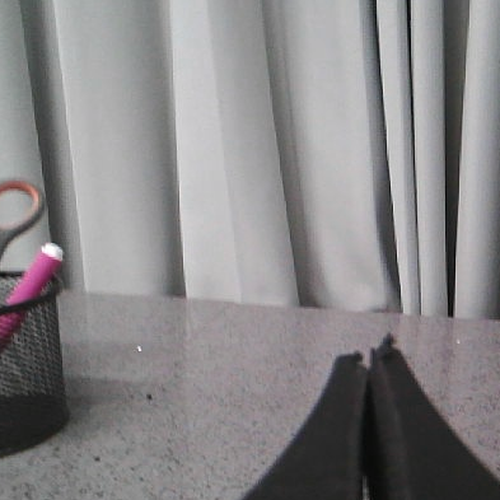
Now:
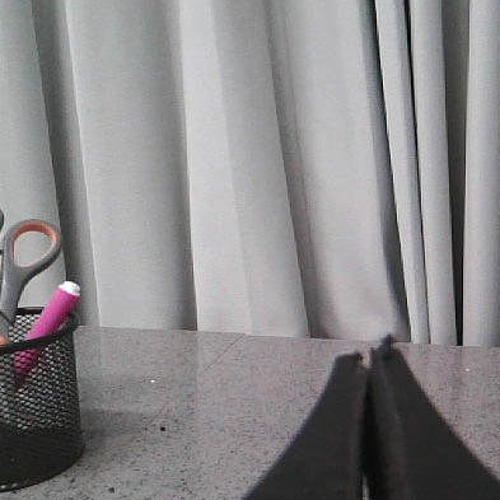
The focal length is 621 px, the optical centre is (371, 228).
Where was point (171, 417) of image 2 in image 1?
[158, 386]
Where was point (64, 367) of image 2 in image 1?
[48, 333]
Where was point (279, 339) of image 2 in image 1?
[268, 308]
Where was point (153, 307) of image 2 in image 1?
[140, 273]
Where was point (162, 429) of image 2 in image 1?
[148, 397]
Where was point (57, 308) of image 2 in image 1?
[40, 272]
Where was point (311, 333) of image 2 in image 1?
[300, 302]
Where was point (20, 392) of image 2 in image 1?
[3, 358]
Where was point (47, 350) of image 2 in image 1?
[31, 316]
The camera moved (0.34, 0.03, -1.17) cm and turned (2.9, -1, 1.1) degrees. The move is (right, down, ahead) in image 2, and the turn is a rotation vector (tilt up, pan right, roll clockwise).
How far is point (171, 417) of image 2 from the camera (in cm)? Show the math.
Same point in image 1: (158, 386)
Lens distortion: small
Corrected for the turn = (158, 386) rotated by (-2.9, 1, -1.1) degrees = (170, 423)
Disparity in y = 423 - 417 = 6 px, too small to triangulate
Depth ≈ 49.6 cm
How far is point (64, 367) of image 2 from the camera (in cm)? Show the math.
Same point in image 1: (48, 333)
Lens distortion: small
Corrected for the turn = (48, 333) rotated by (-2.9, 1, -1.1) degrees = (61, 371)
Disparity in y = 371 - 367 = 4 px, too small to triangulate
Depth ≈ 42.7 cm
